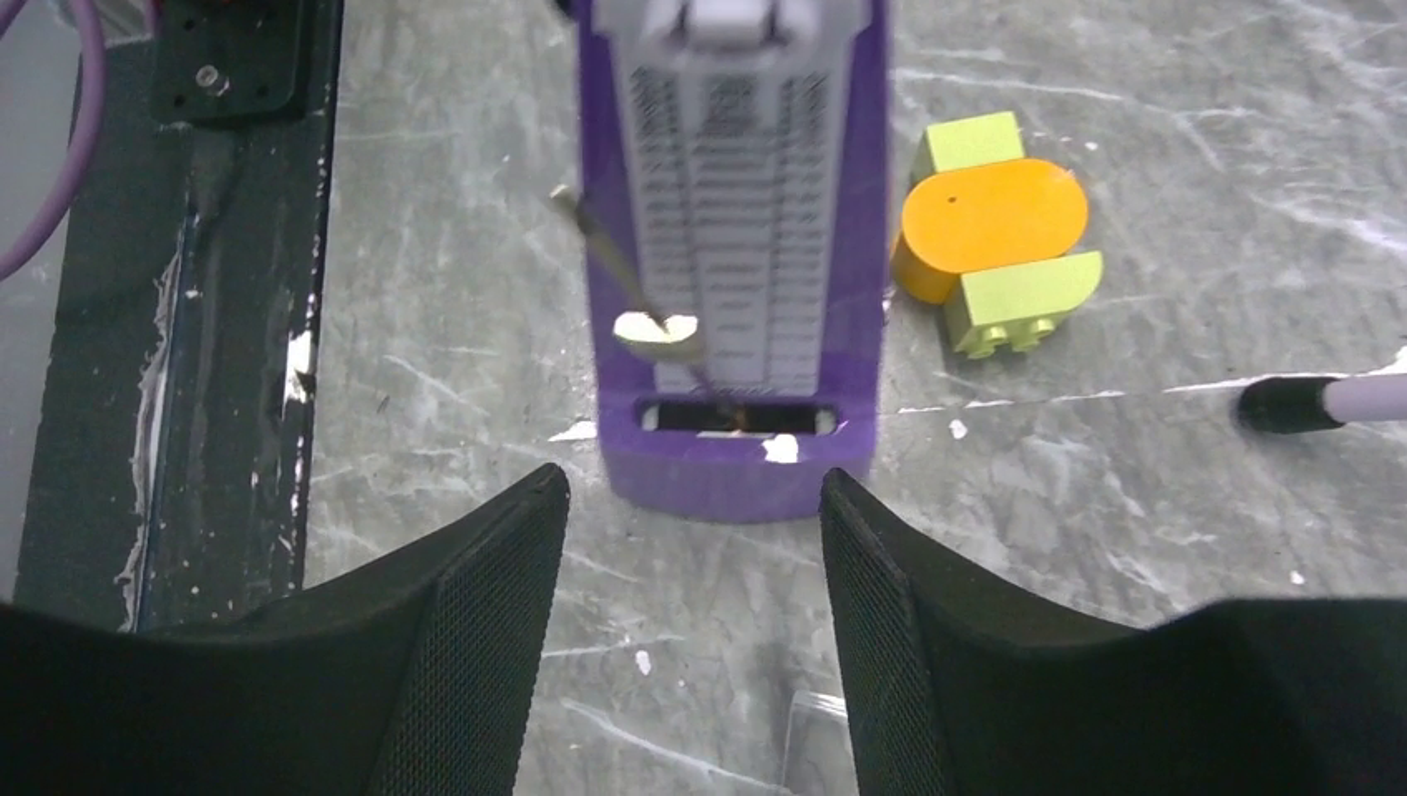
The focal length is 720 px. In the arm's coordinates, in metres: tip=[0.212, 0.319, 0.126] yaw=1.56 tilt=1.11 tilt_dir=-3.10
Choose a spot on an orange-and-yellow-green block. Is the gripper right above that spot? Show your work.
Orange-and-yellow-green block: at (994, 216)
Going straight down, the gripper lands at: (734, 518)
Offset right in the picture ~ 0.093 m
Offset up in the picture ~ 0.101 m
Picture right, in the arm's axes = (cos(yaw), sin(yaw)) = (cos(1.56), sin(1.56)) = (0.011, 1.000)
Picture up, in the arm's axes = (-sin(yaw), cos(yaw)) = (-1.000, 0.011)
Move = offset right * picture right + offset up * picture up = 0.093 * (0.011, 1.000) + 0.101 * (-1.000, 0.011) = (-0.100, 0.094) m
Goal = tip + move = (0.212, 0.319) + (-0.100, 0.094) = (0.112, 0.413) m
Length of the move = sqrt((-0.100)**2 + 0.094**2) = 0.137 m
Lined up (within 0.02 m)? 0.137 >= 0.02, so no
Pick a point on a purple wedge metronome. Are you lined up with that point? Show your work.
Purple wedge metronome: at (735, 87)
Going straight down, the gripper lands at: (734, 518)
Offset right in the picture ~ 0.016 m
Offset up in the picture ~ 0.045 m
Picture right, in the arm's axes = (cos(yaw), sin(yaw)) = (cos(1.56), sin(1.56)) = (0.011, 1.000)
Picture up, in the arm's axes = (-sin(yaw), cos(yaw)) = (-1.000, 0.011)
Move = offset right * picture right + offset up * picture up = 0.016 * (0.011, 1.000) + 0.045 * (-1.000, 0.011) = (-0.045, 0.016) m
Goal = tip + move = (0.212, 0.319) + (-0.045, 0.016) = (0.167, 0.335) m
Length of the move = sqrt((-0.045)**2 + 0.016**2) = 0.048 m
Lined up (within 0.02 m)? 0.048 >= 0.02, so no
